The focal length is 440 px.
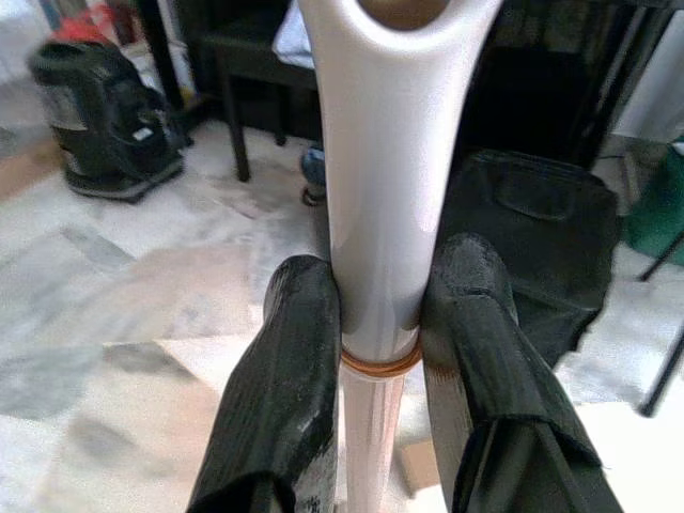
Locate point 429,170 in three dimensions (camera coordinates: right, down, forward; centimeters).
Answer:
(1.3, -1.4, 7.0)

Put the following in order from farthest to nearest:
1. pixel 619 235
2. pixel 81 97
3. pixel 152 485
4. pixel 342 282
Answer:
pixel 81 97
pixel 619 235
pixel 152 485
pixel 342 282

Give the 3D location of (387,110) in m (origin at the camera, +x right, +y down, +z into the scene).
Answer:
(0.006, -0.021, 0.062)

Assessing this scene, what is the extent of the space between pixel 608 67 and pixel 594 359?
2.355 feet

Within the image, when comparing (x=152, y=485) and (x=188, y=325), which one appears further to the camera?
(x=188, y=325)

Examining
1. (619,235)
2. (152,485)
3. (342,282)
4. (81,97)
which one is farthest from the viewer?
(81,97)

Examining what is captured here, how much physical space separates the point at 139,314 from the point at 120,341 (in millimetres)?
74

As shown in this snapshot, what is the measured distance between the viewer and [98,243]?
3.857 ft

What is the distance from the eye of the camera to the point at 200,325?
38.44 inches

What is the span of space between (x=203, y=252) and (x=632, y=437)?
1047 millimetres

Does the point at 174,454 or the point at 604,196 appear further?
the point at 604,196

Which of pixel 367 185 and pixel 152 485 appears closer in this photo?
pixel 367 185

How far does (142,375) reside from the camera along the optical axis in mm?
901

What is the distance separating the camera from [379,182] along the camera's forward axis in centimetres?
7.0

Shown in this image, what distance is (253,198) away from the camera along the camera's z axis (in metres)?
1.33

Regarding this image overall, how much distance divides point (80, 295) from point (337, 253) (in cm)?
116.2

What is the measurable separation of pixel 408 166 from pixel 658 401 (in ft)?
3.37

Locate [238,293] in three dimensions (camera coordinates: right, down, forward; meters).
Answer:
(-0.261, 0.092, 1.048)

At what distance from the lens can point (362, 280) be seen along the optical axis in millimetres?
86

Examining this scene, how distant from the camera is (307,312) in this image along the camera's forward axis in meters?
0.07

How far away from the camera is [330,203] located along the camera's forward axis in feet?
0.26

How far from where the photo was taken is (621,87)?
3.341ft

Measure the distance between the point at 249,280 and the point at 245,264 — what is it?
0.196 ft
